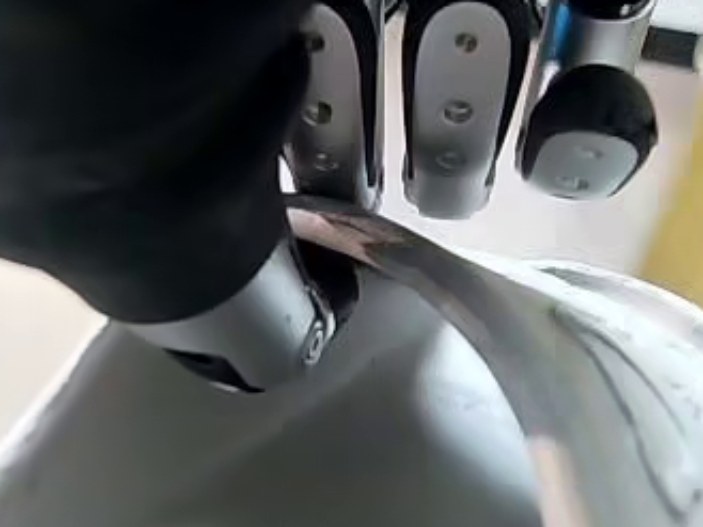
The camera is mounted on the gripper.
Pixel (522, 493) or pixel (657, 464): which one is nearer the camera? Pixel (657, 464)
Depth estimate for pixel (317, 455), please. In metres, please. Approx. 0.138 meters
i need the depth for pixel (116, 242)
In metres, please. Approx. 0.064 meters
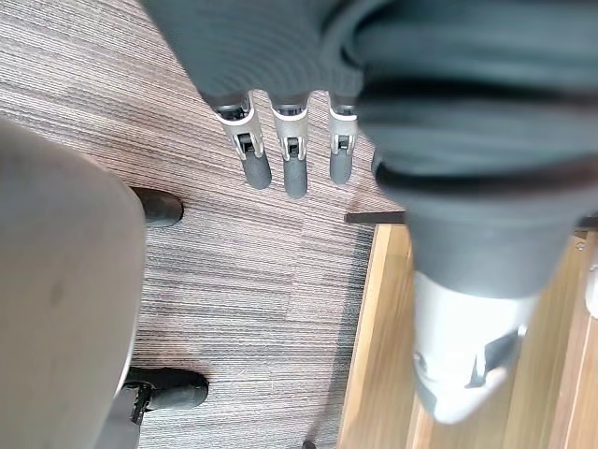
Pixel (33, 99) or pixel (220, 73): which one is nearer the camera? Pixel (220, 73)
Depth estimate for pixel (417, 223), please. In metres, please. Approx. 0.087 meters
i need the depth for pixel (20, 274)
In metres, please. Approx. 0.096 meters
